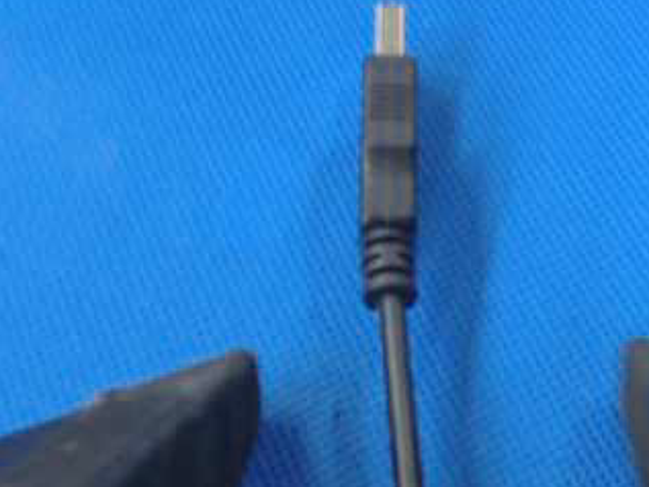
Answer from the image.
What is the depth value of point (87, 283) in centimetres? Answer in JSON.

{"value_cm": 18.6}

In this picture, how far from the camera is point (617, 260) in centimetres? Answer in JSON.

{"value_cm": 18.0}

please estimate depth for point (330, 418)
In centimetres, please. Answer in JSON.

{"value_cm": 17.4}

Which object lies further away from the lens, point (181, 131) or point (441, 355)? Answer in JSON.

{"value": "point (181, 131)"}

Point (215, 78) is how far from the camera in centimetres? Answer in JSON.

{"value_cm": 20.6}

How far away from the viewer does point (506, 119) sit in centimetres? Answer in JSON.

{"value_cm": 19.5}

